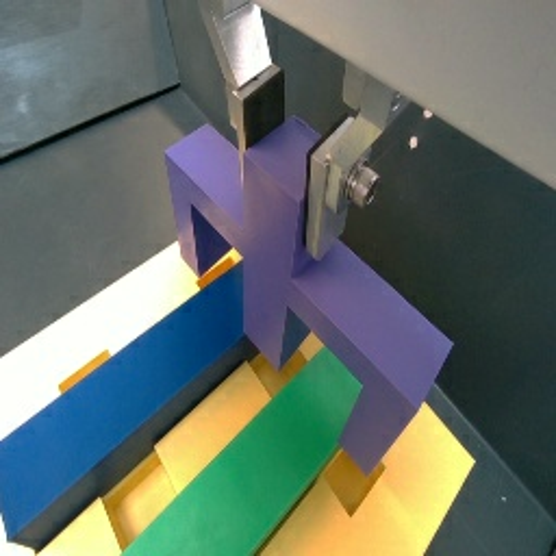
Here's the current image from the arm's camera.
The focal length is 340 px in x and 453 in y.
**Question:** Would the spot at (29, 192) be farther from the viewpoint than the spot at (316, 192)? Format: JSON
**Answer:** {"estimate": true}

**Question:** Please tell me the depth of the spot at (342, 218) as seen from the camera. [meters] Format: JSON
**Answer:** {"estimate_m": 0.132}

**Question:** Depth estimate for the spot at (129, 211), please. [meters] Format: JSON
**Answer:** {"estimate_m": 0.358}

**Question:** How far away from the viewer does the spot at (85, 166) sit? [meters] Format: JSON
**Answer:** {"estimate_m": 0.384}

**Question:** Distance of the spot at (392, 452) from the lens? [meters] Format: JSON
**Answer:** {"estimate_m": 0.211}

